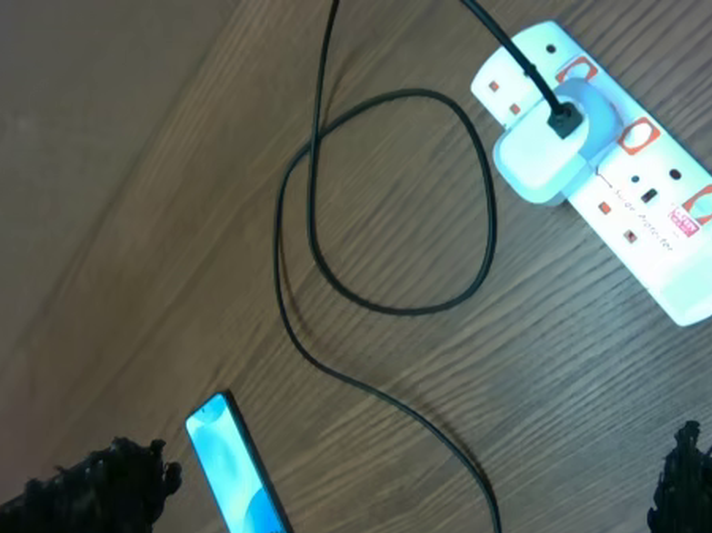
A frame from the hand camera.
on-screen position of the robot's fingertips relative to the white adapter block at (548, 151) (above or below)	below
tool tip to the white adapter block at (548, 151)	230 millimeters
